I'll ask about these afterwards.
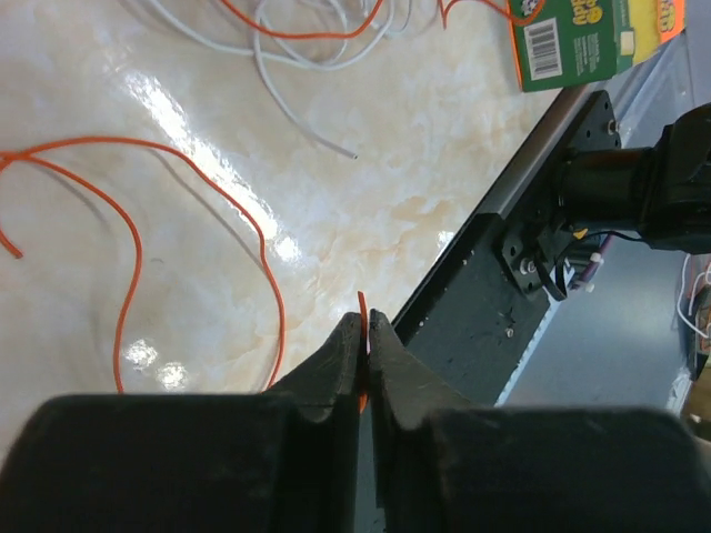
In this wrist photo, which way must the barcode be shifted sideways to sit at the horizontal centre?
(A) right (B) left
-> B
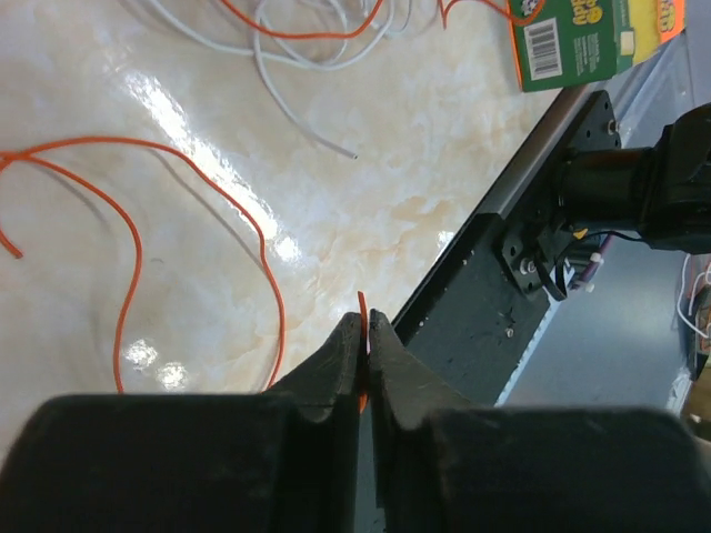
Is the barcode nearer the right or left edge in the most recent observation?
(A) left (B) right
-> B
